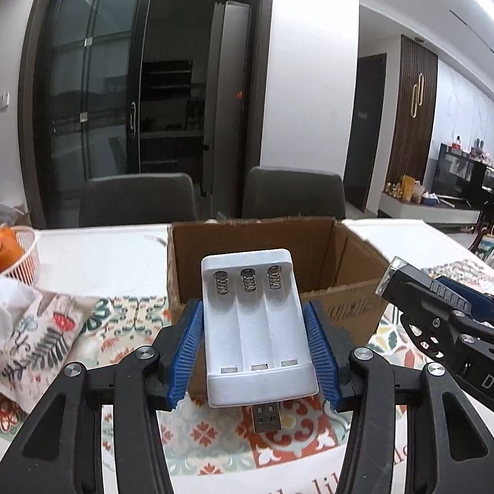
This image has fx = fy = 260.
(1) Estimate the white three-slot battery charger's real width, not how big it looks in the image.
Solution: 4.6 centimetres
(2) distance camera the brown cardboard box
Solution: 35.6 centimetres
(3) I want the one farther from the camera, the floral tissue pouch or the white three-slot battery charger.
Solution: the floral tissue pouch
